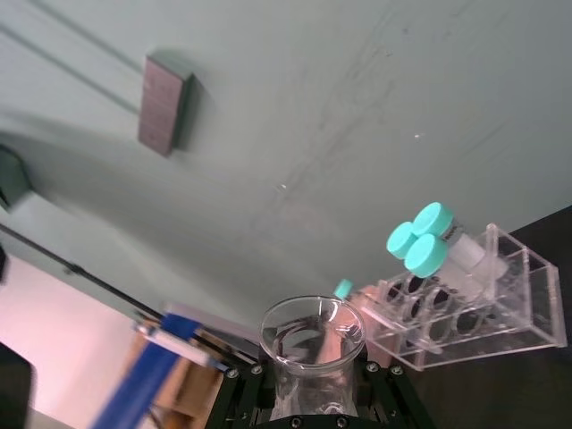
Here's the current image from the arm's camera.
Input: From point (x=372, y=247), how far is point (x=487, y=189) in centimeters? Tell me briefly.
Output: Point (x=487, y=189) lies at a distance from point (x=372, y=247) of about 33.6 cm.
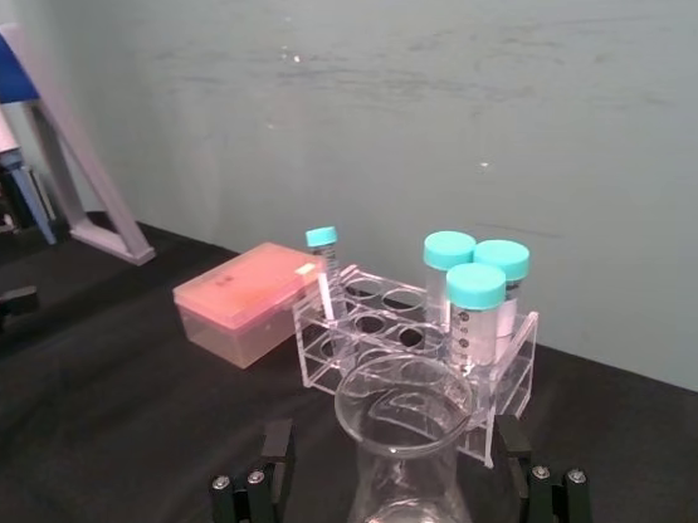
Input: From point (x=223, y=214), how far is point (x=268, y=111) in centimeters? Tell me briefly.
Output: Point (x=268, y=111) lies at a distance from point (x=223, y=214) of about 30.2 cm.
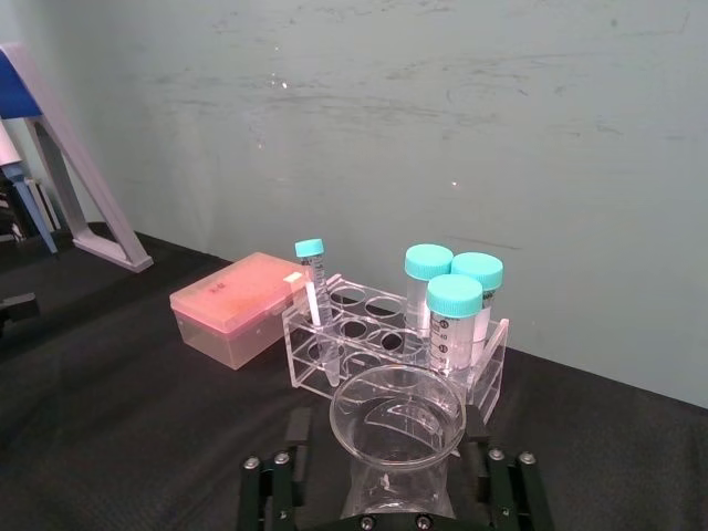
Input: From point (x=229, y=30), how far is point (x=94, y=341) in centimeters? Tell me briefly.
Output: Point (x=94, y=341) lies at a distance from point (x=229, y=30) of about 60.9 cm.
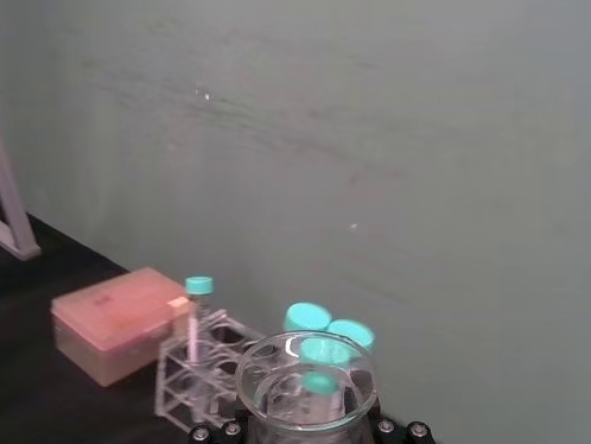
Input: From point (x=36, y=26), how far is point (x=463, y=147) in centimeters? Tell me briefly.
Output: Point (x=463, y=147) lies at a distance from point (x=36, y=26) of about 98.5 cm.
